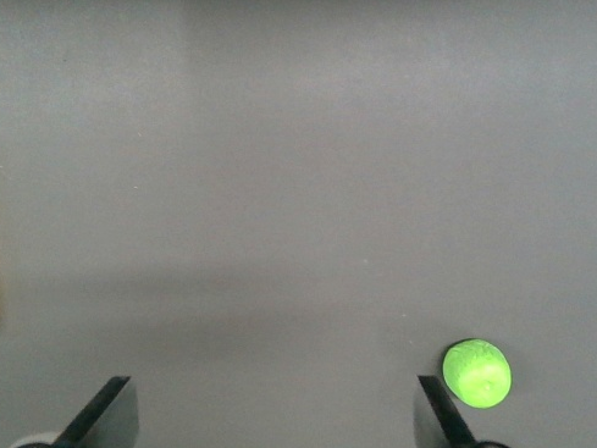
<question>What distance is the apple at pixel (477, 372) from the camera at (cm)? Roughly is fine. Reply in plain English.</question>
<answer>The estimated depth of the apple at pixel (477, 372) from the camera is 54 cm.</answer>
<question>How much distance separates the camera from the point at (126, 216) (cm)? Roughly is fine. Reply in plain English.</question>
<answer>From where the picture was taken, the point at (126, 216) is about 57 cm away.</answer>
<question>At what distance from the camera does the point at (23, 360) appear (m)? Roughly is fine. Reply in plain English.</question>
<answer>The camera is separated from the point at (23, 360) by 0.61 m.</answer>
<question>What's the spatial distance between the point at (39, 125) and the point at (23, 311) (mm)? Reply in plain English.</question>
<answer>The Euclidean distance from the point at (39, 125) to the point at (23, 311) measures 237 mm.</answer>
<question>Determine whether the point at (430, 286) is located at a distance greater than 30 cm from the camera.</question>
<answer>Yes.</answer>
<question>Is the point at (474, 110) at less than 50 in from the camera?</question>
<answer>Yes.</answer>
